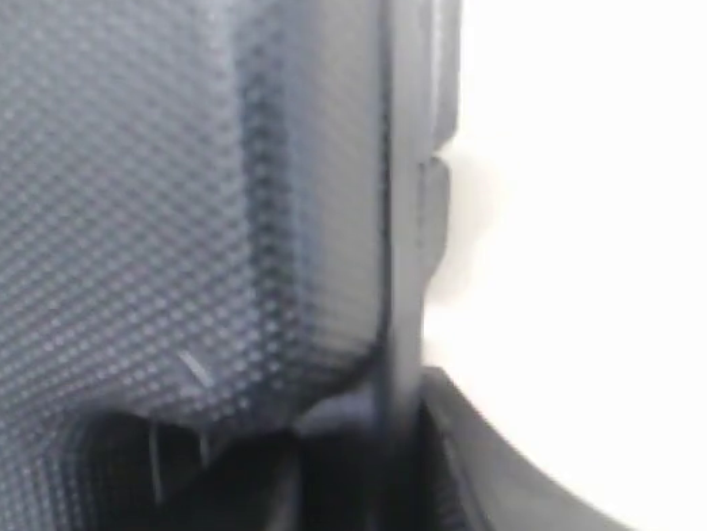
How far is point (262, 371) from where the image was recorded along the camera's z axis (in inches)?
3.05

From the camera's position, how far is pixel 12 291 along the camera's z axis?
83 millimetres

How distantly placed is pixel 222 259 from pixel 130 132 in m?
0.018

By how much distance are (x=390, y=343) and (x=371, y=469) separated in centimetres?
1.7

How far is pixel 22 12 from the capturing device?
0.245 ft

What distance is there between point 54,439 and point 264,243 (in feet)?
0.141

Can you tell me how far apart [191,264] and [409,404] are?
3.5 centimetres

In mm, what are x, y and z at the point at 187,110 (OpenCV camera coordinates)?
(-18, -17, 72)

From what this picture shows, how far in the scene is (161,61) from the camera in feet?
0.237

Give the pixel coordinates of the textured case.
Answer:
(115, 167)

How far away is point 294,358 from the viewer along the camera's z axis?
0.078 metres

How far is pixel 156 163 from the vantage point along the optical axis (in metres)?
0.075

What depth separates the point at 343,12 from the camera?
0.238 feet

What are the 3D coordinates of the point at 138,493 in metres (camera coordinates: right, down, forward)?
(-0.030, 0.032, 0.094)

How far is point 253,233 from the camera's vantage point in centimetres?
7.4
